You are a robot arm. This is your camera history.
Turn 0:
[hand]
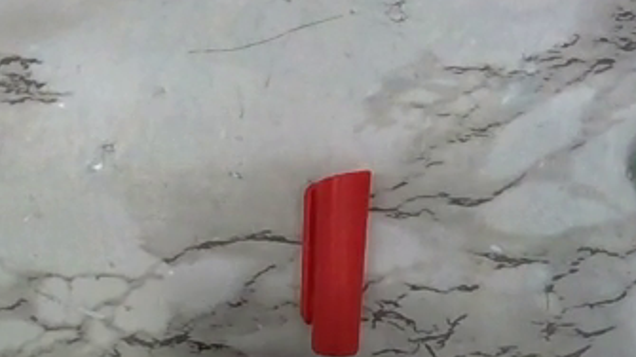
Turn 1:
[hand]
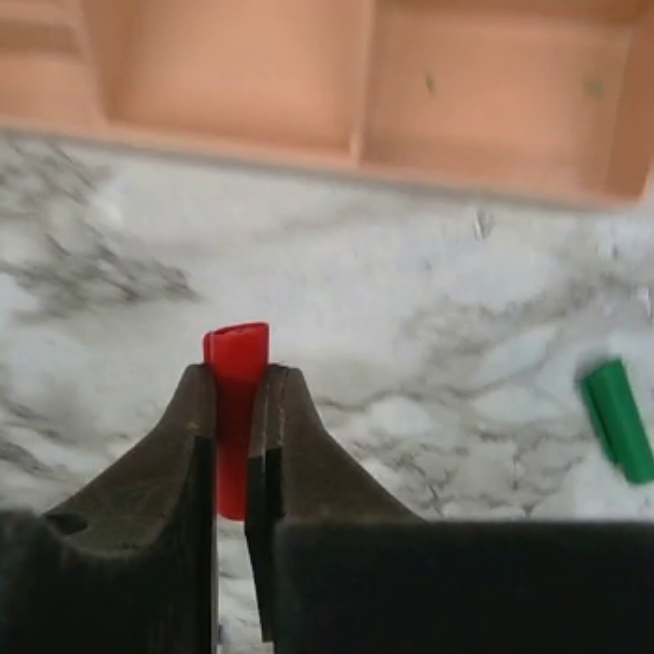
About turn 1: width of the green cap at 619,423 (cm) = 1.6
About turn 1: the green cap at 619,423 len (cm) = 4.2
